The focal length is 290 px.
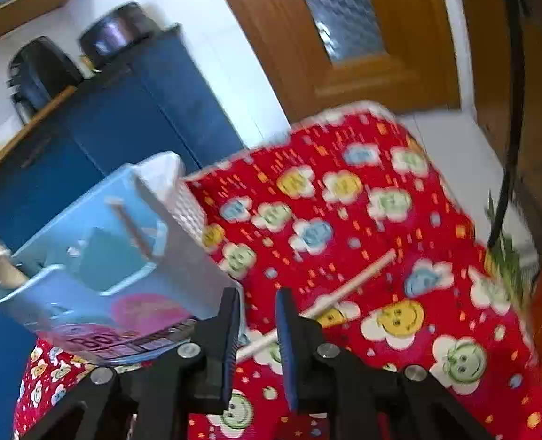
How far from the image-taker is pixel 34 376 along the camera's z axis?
0.258 m

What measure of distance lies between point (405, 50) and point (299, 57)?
0.465 m

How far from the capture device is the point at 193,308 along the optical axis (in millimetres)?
180

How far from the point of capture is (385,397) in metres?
0.063

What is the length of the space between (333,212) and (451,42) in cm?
117.9

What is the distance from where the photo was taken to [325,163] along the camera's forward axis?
11.77 inches

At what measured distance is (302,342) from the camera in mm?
84

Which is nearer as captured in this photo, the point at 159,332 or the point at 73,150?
the point at 159,332

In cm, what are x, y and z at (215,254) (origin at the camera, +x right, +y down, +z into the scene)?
(-5.7, 3.6, 29.0)

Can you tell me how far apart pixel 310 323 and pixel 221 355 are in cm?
3.2

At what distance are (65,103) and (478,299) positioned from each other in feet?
3.070

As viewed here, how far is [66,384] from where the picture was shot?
225mm

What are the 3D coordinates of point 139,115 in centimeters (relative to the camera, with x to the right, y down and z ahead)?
(-45.7, -36.9, 89.0)

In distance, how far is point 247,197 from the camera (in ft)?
1.058

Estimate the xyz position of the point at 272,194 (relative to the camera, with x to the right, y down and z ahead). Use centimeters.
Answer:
(0.2, -2.7, 30.8)

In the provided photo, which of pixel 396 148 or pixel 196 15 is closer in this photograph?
pixel 396 148

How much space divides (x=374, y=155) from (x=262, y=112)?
1221 millimetres

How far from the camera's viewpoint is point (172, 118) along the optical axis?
104.5 centimetres

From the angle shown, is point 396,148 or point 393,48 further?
point 393,48

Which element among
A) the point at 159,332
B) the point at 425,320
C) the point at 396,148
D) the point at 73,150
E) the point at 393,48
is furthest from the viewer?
the point at 393,48

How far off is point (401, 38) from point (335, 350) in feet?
4.162

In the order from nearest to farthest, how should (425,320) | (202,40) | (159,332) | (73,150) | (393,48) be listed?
(425,320), (159,332), (73,150), (393,48), (202,40)

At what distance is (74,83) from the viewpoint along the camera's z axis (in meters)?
0.775
